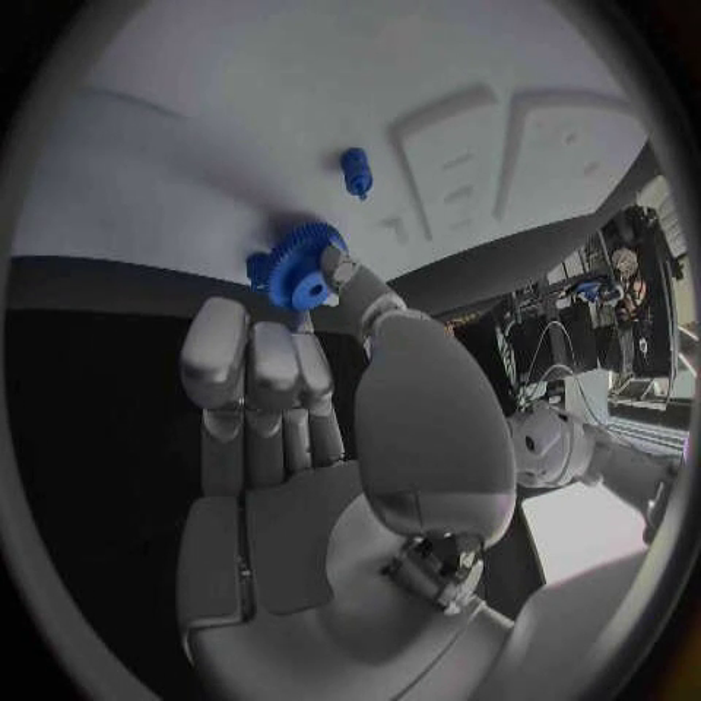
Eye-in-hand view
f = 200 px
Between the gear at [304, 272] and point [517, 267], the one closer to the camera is the gear at [304, 272].
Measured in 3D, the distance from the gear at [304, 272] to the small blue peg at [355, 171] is 6.2 centimetres.
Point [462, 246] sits 18.0 centimetres from the camera.
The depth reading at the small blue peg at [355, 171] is 7.6 centimetres.
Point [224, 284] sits 17.0 centimetres from the camera.
